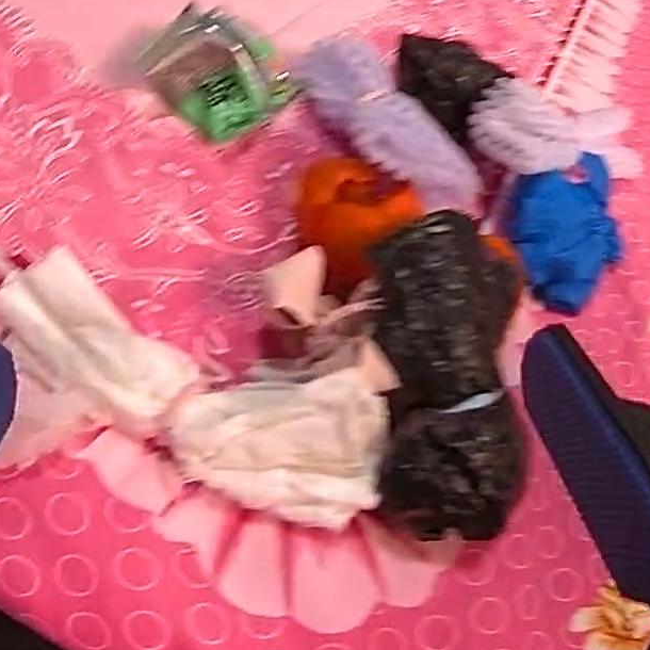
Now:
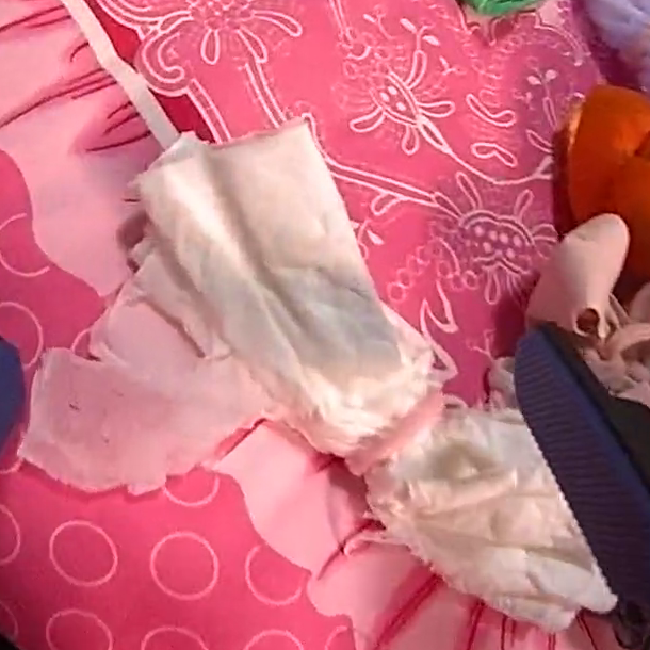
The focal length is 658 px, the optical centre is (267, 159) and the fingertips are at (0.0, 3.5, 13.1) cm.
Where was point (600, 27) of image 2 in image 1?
[323, 117]
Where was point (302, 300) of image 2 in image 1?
[92, 343]
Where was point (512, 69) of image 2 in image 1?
[253, 173]
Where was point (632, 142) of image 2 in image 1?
[327, 194]
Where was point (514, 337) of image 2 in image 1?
[272, 347]
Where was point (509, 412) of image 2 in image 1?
[251, 386]
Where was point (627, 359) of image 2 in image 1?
[337, 335]
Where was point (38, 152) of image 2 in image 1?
out of view
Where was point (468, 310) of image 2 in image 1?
[236, 338]
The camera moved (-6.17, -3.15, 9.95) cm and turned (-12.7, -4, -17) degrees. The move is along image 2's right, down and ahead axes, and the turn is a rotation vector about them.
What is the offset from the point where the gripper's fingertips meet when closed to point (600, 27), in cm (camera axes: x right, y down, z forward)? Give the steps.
Match in image 1: (323, 117)
Lens distortion: too large to triangulate
Depth by eye ≈ 23.4 cm
Right of the camera ≈ 13.3 cm
Down from the camera ≈ -5.3 cm
From the fingertips = (right, down, depth) - fingertips = (13.3, -5.3, 23.4) - (0.0, 3.5, 13.1) = (13.3, -8.8, 10.3) cm
If I closed now, would that point be between the fingertips? no
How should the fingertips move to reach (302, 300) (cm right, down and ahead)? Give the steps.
Match in image 1: (92, 343)
Lens distortion: too large to triangulate
Depth by eye ≈ 12.9 cm
Right of the camera = (x - centre x) · depth / focal length = (302 - 267) · 12.9 / 658 = 0.7 cm
Down from the camera = (y - centre y) · depth / focal length = (300 - 159) · 12.9 / 658 = 2.8 cm
From the fingertips = (right, down, depth) - fingertips = (0.7, 2.8, 12.9) - (0.0, 3.5, 13.1) = (0.7, -0.7, -0.2) cm
If I closed now, would that point be between the fingertips? yes
